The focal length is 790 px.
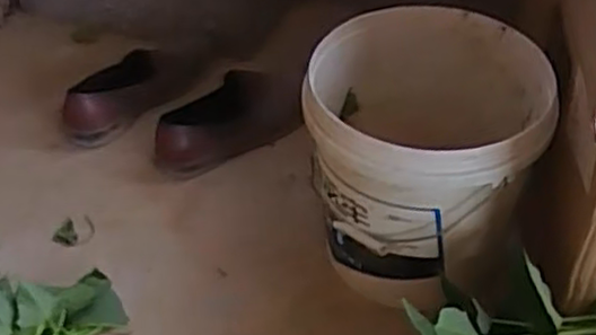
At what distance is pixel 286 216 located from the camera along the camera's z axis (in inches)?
41.00

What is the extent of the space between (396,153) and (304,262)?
0.941 ft

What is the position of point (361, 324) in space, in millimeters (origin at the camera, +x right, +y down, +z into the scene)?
(72, 178, 890)

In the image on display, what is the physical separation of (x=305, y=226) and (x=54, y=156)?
373 mm

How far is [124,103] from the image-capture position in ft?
3.727

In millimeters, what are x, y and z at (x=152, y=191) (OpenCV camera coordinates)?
(-195, 32, 1070)

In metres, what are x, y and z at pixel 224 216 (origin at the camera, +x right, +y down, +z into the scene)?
(-0.097, 0.064, 1.037)

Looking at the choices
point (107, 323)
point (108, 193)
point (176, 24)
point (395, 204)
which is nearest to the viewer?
point (395, 204)

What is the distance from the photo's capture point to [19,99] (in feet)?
3.970

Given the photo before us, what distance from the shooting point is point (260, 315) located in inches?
36.22

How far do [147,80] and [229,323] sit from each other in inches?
15.85

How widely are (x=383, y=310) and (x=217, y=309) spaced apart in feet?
0.638

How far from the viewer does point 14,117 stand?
118.1cm

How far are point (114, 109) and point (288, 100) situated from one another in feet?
0.803

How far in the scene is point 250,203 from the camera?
105.5 centimetres

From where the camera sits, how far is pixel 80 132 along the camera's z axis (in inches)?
43.44

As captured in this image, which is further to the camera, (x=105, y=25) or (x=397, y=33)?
(x=105, y=25)

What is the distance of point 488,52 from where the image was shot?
2.938 feet

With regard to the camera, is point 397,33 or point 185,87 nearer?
point 397,33

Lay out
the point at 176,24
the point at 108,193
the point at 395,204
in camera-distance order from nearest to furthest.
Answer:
1. the point at 395,204
2. the point at 108,193
3. the point at 176,24

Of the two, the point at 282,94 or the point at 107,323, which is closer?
the point at 107,323

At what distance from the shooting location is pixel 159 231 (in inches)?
39.89

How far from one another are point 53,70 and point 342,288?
622mm
